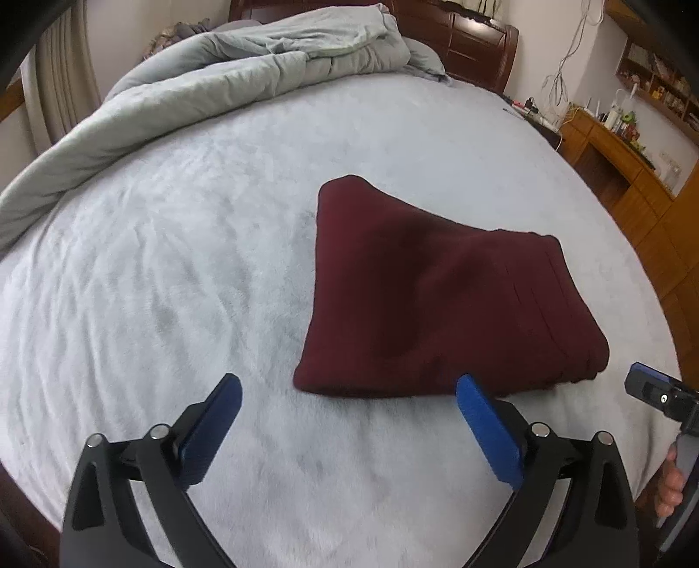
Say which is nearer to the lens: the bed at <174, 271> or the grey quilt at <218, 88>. The bed.
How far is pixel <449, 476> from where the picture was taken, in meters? It's about 0.168 m away.
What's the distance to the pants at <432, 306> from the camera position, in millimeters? Roughly 193 mm.
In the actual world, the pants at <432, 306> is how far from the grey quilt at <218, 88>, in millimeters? Estimated: 640 mm.
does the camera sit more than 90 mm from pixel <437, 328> Yes.
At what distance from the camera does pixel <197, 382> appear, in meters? Roughly 0.183 m from the viewpoint.
